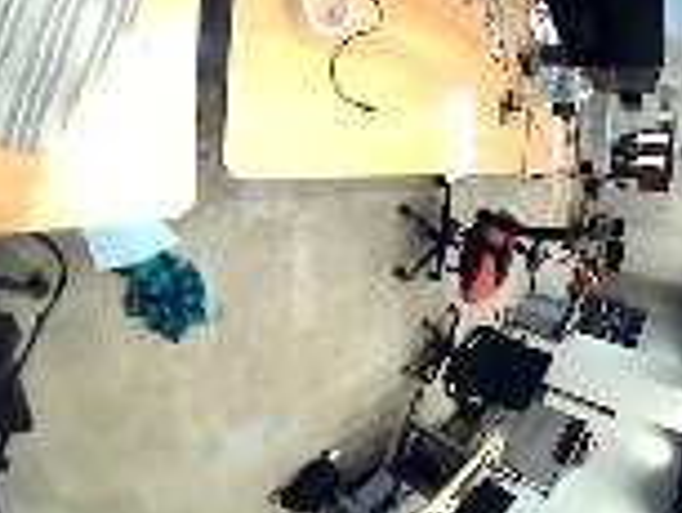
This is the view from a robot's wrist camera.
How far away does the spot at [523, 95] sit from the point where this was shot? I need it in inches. 43
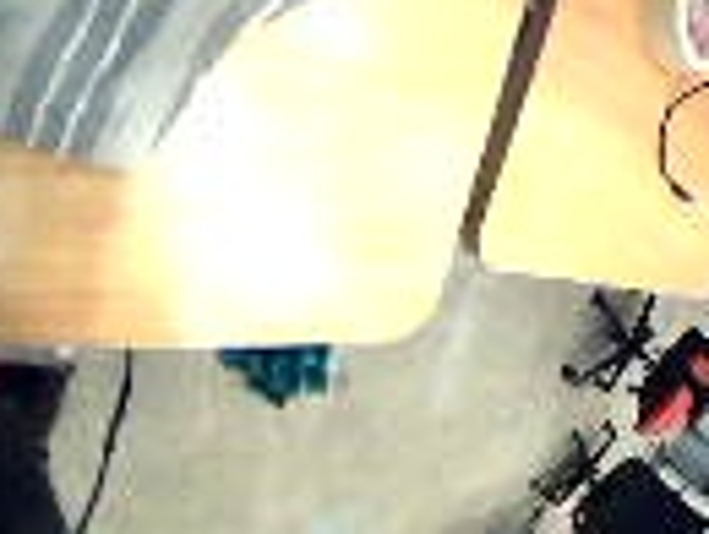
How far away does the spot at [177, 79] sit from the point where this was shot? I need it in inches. 5
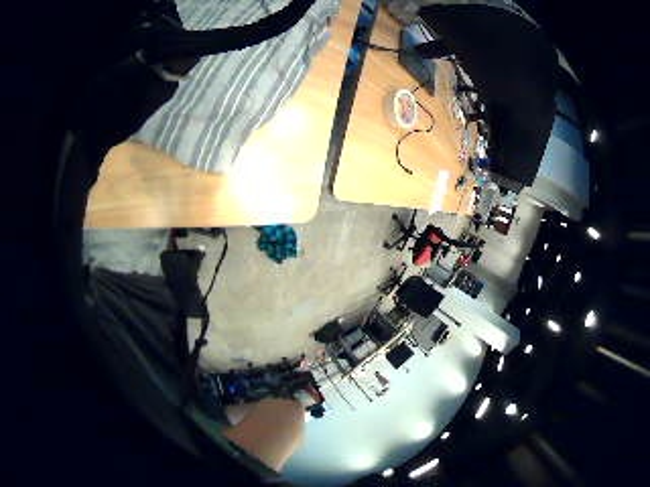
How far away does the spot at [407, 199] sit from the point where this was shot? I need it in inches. 21
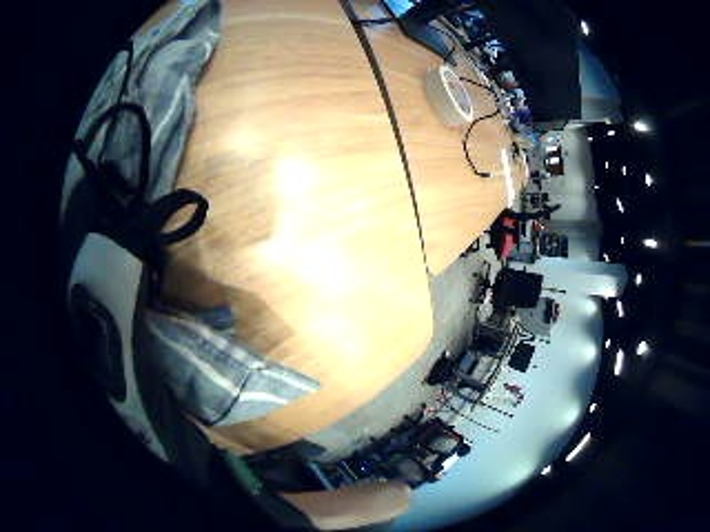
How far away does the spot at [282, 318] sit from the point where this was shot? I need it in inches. 3
